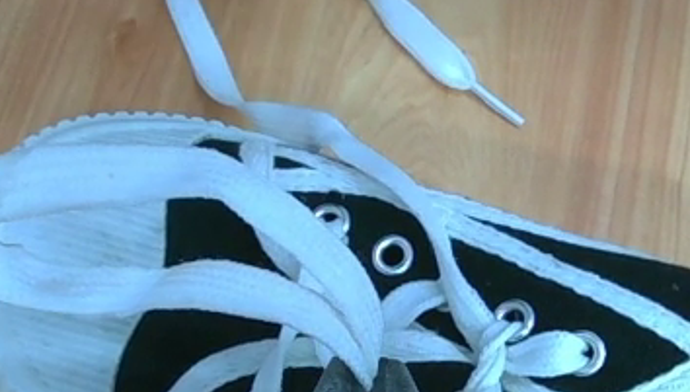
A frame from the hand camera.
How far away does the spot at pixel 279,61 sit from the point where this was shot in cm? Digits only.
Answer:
24.5
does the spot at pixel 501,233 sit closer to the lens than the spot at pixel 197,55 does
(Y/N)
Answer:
Y
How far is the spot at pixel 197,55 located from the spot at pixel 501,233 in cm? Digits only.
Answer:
11.1
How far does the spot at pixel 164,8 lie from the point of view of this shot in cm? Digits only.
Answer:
24.8
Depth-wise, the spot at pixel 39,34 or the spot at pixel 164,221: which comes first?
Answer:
spot at pixel 164,221
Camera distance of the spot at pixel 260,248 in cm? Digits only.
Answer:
18.3
